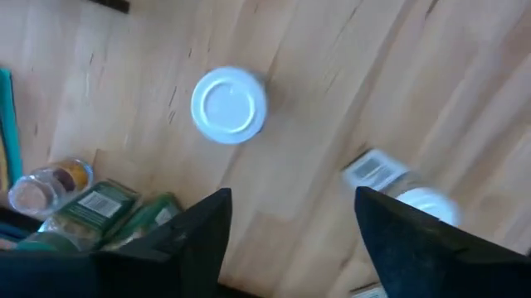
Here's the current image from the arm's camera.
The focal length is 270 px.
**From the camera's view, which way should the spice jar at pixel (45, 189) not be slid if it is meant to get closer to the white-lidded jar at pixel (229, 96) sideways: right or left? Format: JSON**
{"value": "left"}

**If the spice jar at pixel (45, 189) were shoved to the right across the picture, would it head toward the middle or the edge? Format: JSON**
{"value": "the middle"}

